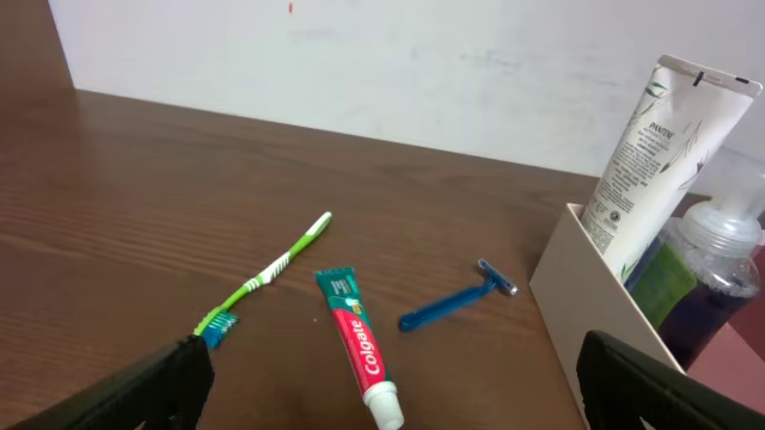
With a left-right mirroring error, which side of the gripper would the tube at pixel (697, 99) show up on in the camera image, left or right? left
To find the bottle at pixel (697, 284) in a copy of this photo rotated 180 degrees, should you look on the left or right? left
To bring the bottle at pixel (697, 284) within the gripper's grasp, should the gripper travel toward the camera image's right side? yes
